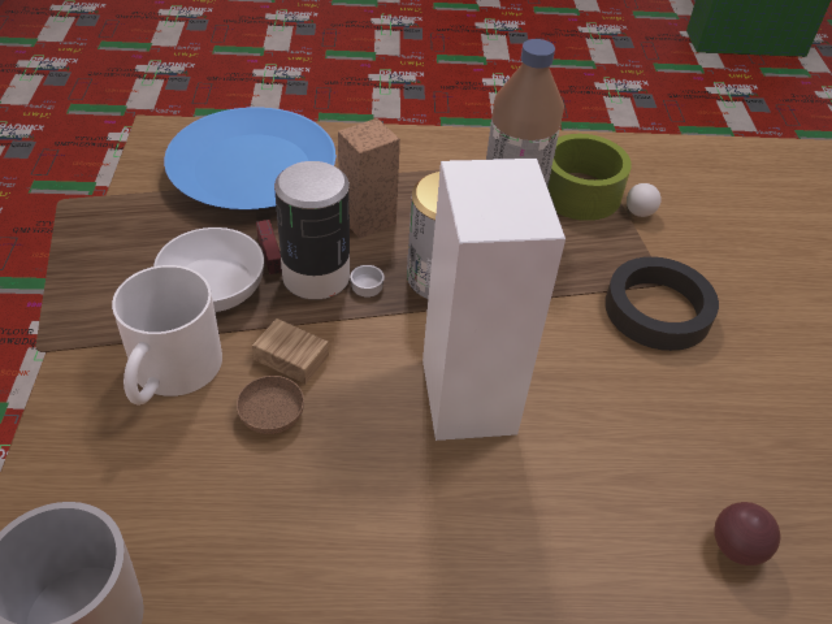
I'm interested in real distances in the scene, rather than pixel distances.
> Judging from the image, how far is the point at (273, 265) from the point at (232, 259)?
0.046 meters.
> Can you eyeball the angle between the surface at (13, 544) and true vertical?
1 degree.
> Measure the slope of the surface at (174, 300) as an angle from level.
90 degrees.
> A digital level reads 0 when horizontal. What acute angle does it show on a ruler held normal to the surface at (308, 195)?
88 degrees.
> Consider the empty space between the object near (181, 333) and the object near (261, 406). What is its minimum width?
0.037 meters.
